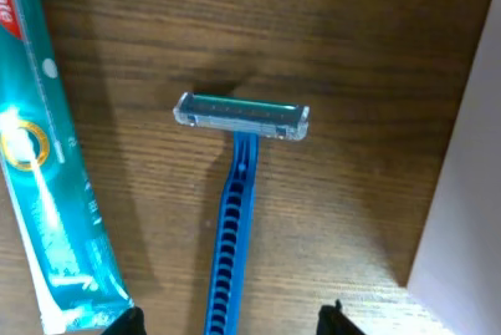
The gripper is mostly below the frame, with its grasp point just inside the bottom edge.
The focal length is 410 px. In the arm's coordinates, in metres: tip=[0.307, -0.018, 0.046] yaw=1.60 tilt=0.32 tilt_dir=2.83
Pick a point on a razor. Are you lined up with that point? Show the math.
Razor: at (233, 234)
Where the gripper would land: (216, 256)
Gap right in the image ≈ 0.006 m
Gap up in the image ≈ 0.007 m
Image right, in the arm's axes = (cos(yaw), sin(yaw)) = (cos(1.60), sin(1.60)) = (-0.029, 1.000)
Image up, in the arm's axes = (-sin(yaw), cos(yaw)) = (-1.000, -0.029)
Move = gap right * image right + gap up * image up = 0.006 * (-0.029, 1.000) + 0.007 * (-1.000, -0.029) = (-0.007, 0.006) m
Target = tip + move = (0.307, -0.018) + (-0.007, 0.006) = (0.300, -0.012) m
Distance to move = sqrt((-0.007)^2 + 0.006^2) = 0.009 m
Lined up (within 0.02 m)? 0.009 < 0.02, so yes
